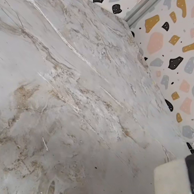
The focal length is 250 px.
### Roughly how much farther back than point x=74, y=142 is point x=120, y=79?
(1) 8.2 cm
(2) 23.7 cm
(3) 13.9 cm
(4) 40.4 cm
2

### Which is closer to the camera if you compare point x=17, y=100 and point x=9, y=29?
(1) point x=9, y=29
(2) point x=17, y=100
2

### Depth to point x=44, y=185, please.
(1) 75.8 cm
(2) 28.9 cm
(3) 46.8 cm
2

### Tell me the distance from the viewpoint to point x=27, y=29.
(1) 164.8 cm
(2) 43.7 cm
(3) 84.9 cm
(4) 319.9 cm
2

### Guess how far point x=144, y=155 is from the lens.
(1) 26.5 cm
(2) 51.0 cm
2

